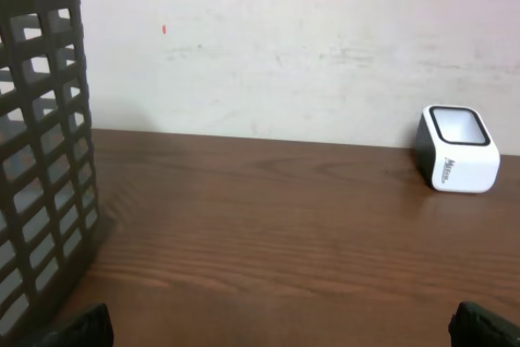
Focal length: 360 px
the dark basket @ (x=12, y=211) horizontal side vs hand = Left.
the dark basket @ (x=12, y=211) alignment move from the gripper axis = Left: 0.162 m, then down: 0.029 m.
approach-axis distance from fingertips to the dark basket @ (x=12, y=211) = 0.116 m.
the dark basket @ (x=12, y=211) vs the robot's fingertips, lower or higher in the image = Higher.
